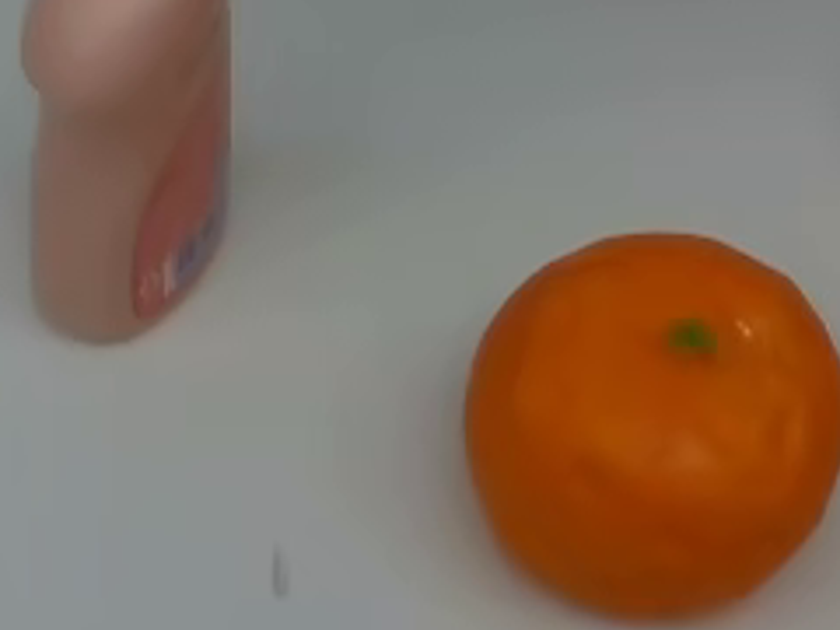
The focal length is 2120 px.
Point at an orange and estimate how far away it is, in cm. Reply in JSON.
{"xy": [656, 397], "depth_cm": 38.5}
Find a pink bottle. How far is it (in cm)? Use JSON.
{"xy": [127, 36], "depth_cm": 38.9}
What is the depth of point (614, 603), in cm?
39.8
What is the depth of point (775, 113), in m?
0.50
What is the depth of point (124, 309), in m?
0.45
